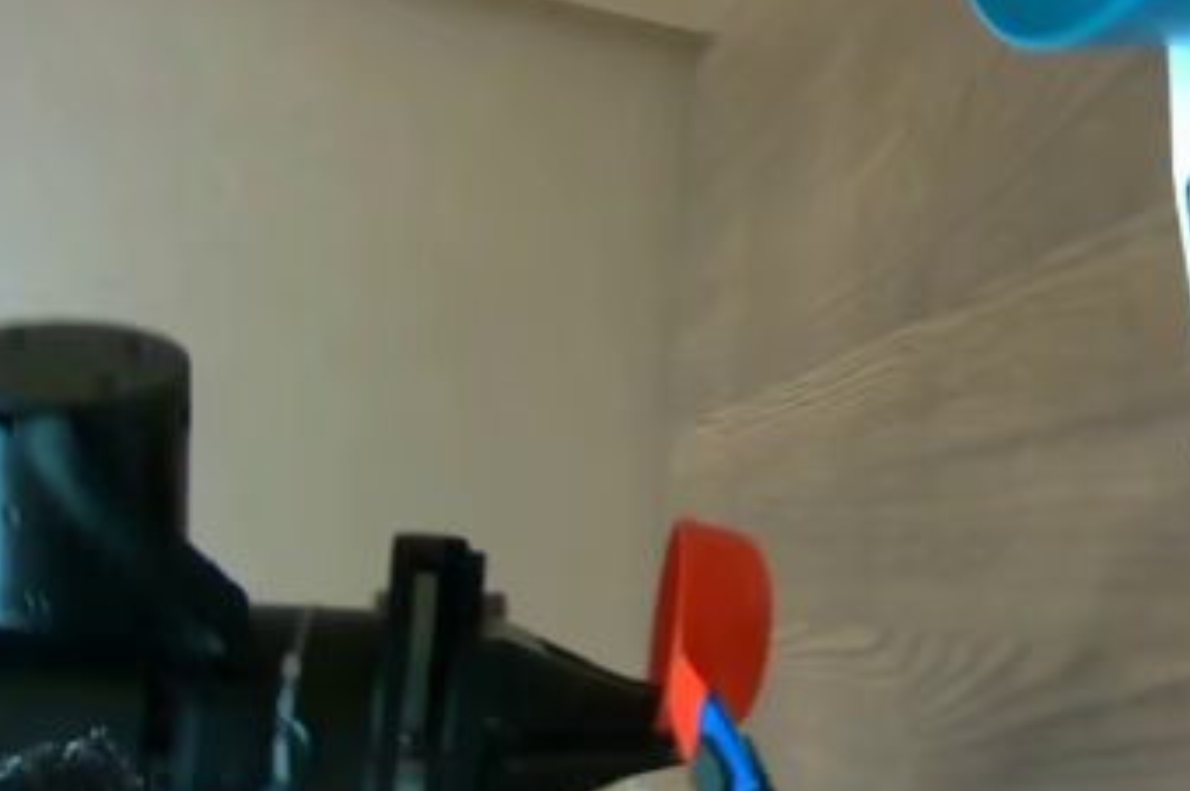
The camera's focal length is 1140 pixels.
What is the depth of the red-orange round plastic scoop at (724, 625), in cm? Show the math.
Actual size ~ 3.1 cm
Edges: (656, 617), (767, 631)
Size in the image = sqrt((767 - 656)**2 + (631 - 617)**2) = 112 px
Depth = focal length * actual size / size in the image = 1140 * 3.1 / 112 = 31.6 cm
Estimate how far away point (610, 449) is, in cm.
105.4
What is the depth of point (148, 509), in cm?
26.2
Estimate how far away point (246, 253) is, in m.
0.941
